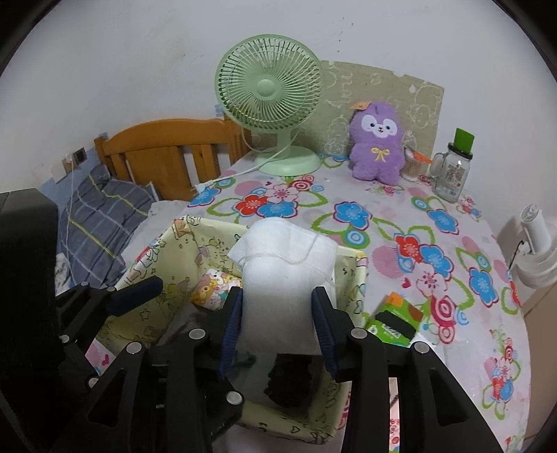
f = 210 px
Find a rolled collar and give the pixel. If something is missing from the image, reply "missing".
missing
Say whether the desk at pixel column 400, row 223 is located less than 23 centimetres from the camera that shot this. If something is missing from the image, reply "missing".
Nope.
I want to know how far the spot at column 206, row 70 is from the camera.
Approximately 49.7 centimetres.
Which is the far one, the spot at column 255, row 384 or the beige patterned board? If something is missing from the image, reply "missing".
The beige patterned board is further.
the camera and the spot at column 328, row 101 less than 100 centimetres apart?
Yep.
